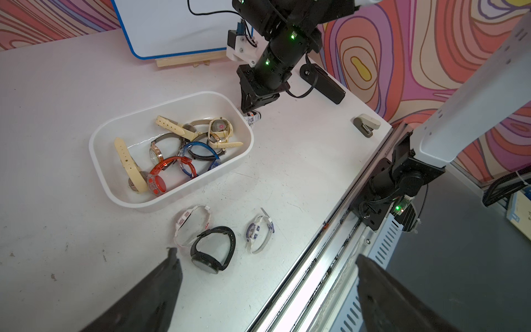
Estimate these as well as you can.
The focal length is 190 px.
how much do we shift the wrist sideways to center the fingers on the black watch near (203,261)
(Unit: mm) A rough figure will do.

Left by 88 mm.

Forward distance along the gripper's axis, fingertips to the black watch near (203,261)? (Unit: mm) A rough figure will do.

Around 114 mm.

